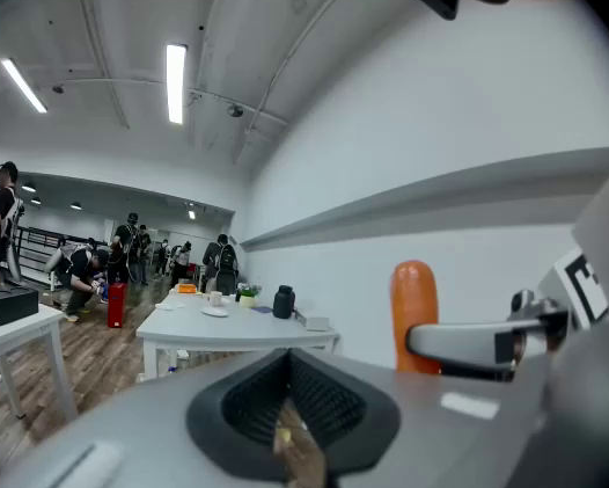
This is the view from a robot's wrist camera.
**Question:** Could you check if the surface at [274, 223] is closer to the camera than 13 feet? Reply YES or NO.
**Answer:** YES

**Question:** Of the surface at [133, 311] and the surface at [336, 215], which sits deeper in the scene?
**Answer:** surface at [133, 311]

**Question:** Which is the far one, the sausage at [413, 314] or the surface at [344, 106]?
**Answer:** surface at [344, 106]

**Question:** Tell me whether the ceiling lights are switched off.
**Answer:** No, they're on.

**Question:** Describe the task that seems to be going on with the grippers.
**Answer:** A gripper seems to be picking up or moving an orange, sausage-shaped object above a pale surface.

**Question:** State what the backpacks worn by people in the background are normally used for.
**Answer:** They are normally used for carrying belongings or equipment on a person's back.

